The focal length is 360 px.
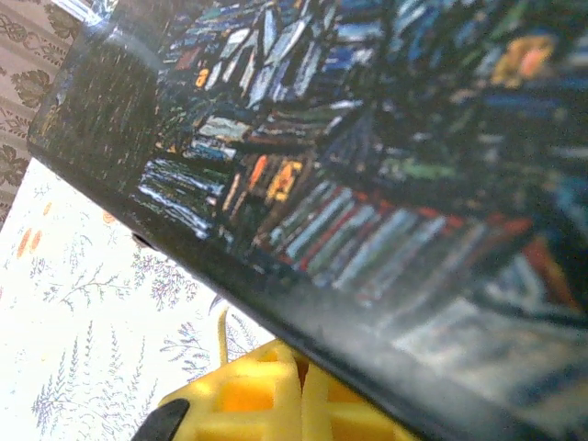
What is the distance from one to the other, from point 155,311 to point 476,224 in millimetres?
191

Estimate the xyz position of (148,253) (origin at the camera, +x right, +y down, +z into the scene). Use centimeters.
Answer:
(-9.2, 2.0, 22.3)

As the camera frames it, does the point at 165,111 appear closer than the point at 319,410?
No

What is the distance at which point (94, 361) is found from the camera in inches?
8.78

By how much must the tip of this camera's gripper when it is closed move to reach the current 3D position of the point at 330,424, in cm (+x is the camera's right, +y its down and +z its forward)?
(0.4, -0.3, -3.7)

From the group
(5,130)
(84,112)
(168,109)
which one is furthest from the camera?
(5,130)

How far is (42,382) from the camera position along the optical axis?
260 mm

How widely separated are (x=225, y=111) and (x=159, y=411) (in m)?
0.06

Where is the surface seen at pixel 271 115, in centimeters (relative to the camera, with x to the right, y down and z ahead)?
(-0.5, -1.9, 6.4)

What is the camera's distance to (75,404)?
22.0 cm

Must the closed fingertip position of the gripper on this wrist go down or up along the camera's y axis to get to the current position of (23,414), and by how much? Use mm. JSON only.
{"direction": "down", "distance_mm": 108}

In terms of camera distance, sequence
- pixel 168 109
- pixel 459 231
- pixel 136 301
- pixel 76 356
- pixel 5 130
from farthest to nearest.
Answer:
1. pixel 5 130
2. pixel 76 356
3. pixel 136 301
4. pixel 168 109
5. pixel 459 231

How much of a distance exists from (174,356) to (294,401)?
13.2 centimetres

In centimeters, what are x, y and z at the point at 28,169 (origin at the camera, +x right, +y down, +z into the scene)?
(-38.9, -7.4, 51.6)

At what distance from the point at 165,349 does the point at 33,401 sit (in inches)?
6.42

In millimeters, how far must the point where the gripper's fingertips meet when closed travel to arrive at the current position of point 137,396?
135

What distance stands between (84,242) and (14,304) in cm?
14.6

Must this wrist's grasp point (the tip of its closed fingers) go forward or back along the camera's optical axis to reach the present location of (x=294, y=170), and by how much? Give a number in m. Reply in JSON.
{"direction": "back", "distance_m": 0.035}

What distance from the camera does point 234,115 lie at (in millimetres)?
69

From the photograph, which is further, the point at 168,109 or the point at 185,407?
the point at 168,109

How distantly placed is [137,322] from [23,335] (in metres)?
0.19

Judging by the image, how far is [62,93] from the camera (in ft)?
0.41

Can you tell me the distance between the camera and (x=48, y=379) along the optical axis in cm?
25.6

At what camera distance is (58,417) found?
229mm

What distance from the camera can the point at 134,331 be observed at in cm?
20.5

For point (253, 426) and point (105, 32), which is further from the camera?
point (105, 32)

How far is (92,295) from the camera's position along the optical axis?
0.25 metres
